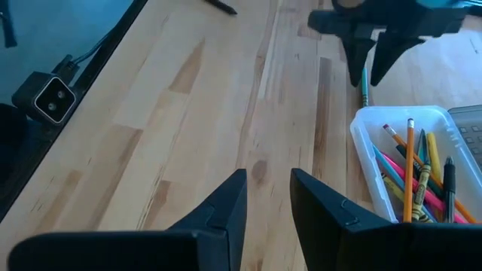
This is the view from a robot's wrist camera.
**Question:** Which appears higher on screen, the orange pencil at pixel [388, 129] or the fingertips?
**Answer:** the orange pencil at pixel [388, 129]

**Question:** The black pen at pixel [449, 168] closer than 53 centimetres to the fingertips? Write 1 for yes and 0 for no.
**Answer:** 1

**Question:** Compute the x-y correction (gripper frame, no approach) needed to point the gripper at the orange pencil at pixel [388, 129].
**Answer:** 18.9 centimetres to the right / 5.4 centimetres down

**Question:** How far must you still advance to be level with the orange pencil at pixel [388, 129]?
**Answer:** 22.5 centimetres

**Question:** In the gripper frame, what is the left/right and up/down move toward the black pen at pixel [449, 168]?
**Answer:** 24.2 centimetres to the right / 8.7 centimetres down

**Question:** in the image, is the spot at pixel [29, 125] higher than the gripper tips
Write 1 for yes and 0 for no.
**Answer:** 1

